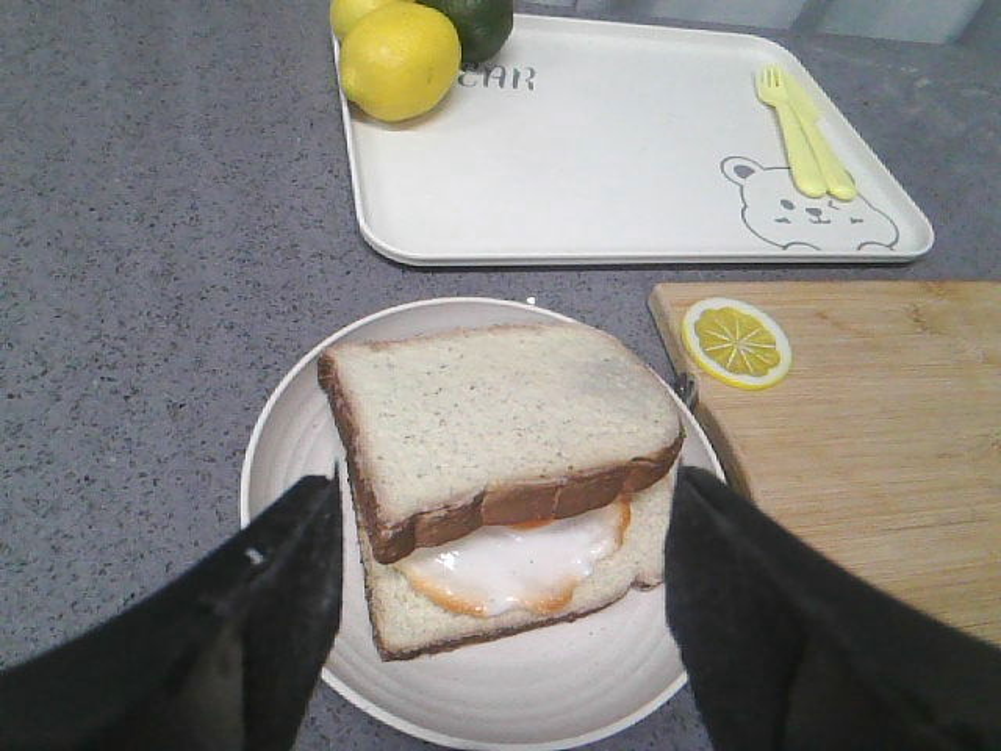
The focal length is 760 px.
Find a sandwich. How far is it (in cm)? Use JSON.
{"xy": [512, 449], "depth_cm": 29.3}
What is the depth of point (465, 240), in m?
0.435
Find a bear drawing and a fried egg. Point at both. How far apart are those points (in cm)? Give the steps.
Bear drawing: at (790, 219), depth: about 50.7 cm
Fried egg: at (520, 567), depth: about 29.1 cm
Gap across the image: about 24.7 cm
Depth gap = 50.7 - 29.1 = 21.6 cm
Straight-line distance = sqrt(gap across the image^2 + depth gap^2) = sqrt(24.7^2 + 21.6^2) = 32.8 cm
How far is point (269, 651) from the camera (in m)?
0.085
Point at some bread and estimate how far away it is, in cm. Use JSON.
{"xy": [471, 429], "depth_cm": 29.8}
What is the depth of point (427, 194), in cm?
45.5
